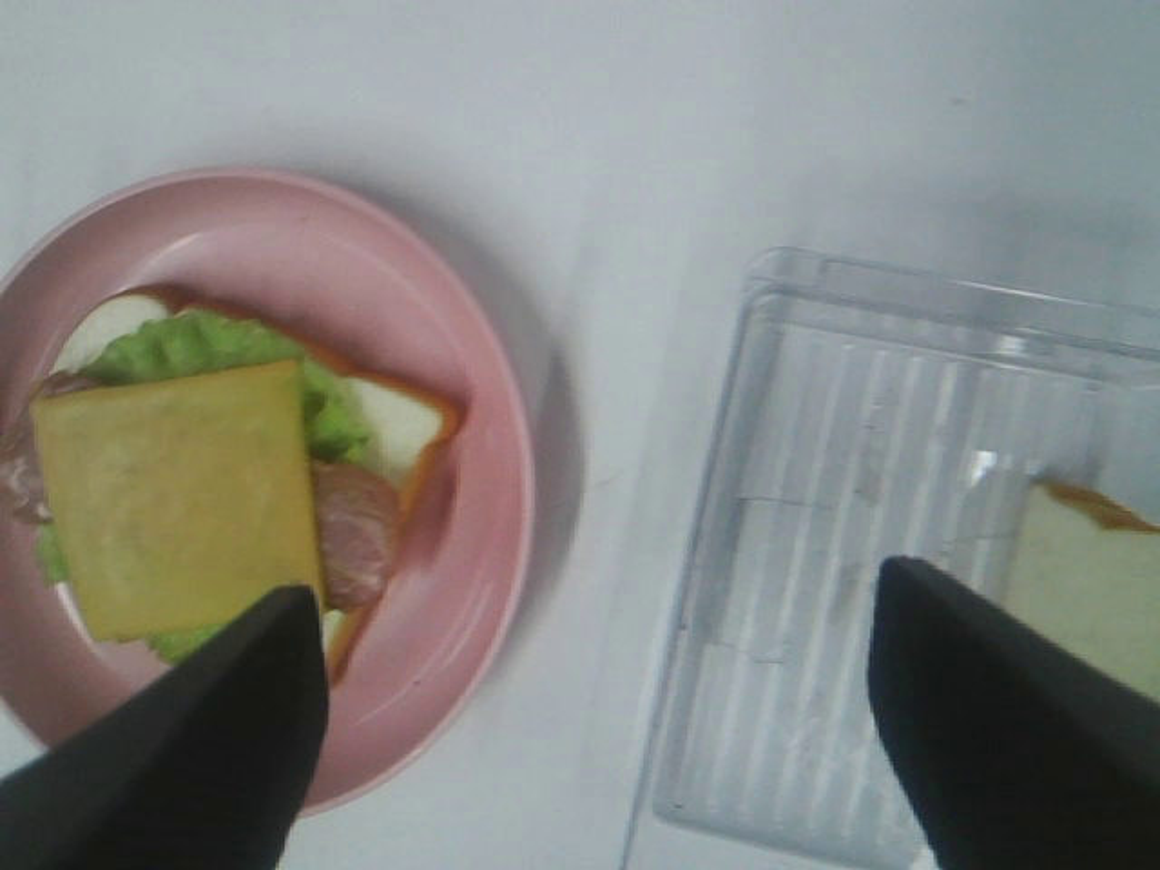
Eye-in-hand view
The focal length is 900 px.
Estimate the camera-relative 3D coordinates of the yellow cheese square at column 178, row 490. Units: m. Axes: x right, y down, z forward. [-0.130, 0.029, 0.295]
